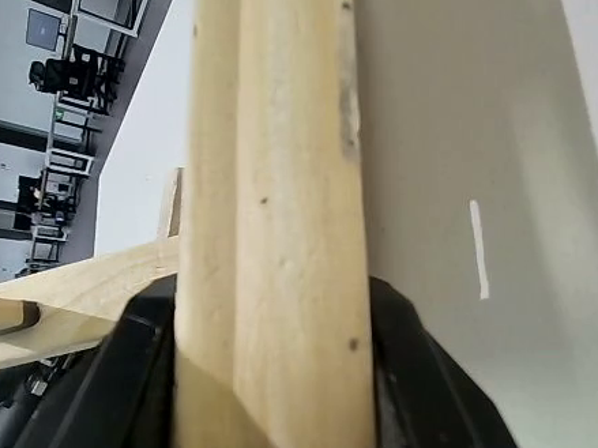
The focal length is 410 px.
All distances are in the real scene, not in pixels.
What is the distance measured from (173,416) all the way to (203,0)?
7.6 cm

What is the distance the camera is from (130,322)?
0.063 meters

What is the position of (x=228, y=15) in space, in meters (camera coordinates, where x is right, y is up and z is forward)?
(-0.014, 0.039, 0.081)

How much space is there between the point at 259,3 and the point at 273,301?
2.23 inches

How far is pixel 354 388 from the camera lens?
5.9cm

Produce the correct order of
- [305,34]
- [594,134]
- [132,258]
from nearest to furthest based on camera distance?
[305,34], [594,134], [132,258]

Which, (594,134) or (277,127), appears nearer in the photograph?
(277,127)

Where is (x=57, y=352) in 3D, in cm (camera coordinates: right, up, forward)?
(-7.9, -4.2, 12.9)

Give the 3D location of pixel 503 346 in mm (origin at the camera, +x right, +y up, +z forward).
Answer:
(55, -33, 113)

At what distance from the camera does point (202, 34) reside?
80 millimetres

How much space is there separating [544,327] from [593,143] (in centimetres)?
4.6

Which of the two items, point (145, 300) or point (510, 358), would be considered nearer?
point (145, 300)

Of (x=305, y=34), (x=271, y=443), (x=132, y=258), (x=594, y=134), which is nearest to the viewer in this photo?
(x=271, y=443)

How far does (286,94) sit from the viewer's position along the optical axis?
7.4 cm

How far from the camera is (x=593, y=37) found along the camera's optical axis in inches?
4.32

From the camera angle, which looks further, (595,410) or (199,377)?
(595,410)

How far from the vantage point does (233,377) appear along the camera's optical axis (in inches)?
2.35

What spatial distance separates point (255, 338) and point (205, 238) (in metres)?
0.018

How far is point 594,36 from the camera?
109 mm

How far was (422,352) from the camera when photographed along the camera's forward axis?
61mm

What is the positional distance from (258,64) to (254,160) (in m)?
0.019

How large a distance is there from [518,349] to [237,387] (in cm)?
8.3

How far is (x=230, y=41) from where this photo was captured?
7.9cm
